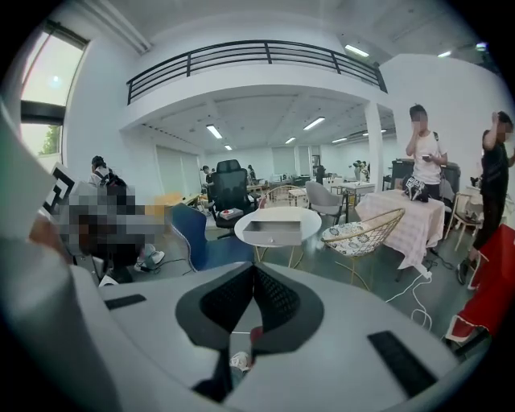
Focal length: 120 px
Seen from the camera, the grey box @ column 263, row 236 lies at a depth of 47 cm.
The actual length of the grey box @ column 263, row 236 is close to 23 cm.
